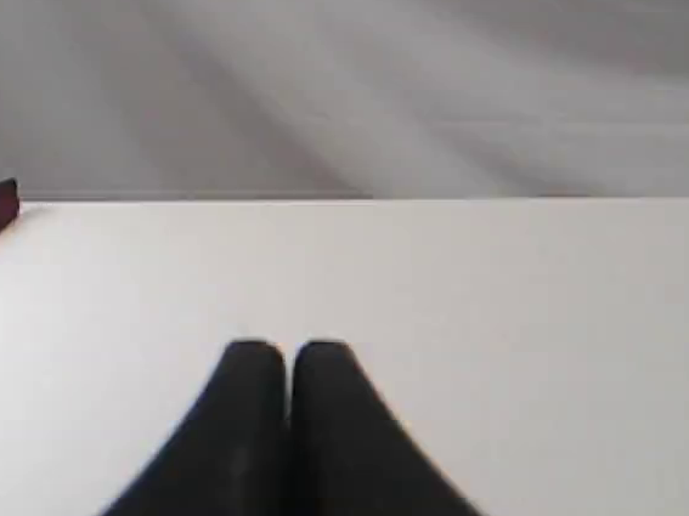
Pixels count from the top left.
1. what is distance of the point at (274, 146) to the camera
Roughly is fine. Write numbers in words.
One hundred forty-five centimetres
2. How far from the camera would you say the point at (147, 174) is? Roughly is fine. Write numbers in words.
One hundred fifty-one centimetres
3. Tell me if the point at (327, 194) is beyond 300 centimetres from the camera.
No
4. Say the depth of the point at (179, 370). Roughly is fine. Write numbers in words.
Fifty-nine centimetres
5. What distance separates the point at (147, 174) from the point at (327, 194)? Roughly is fine. Write numbers in words.
Twenty-five centimetres
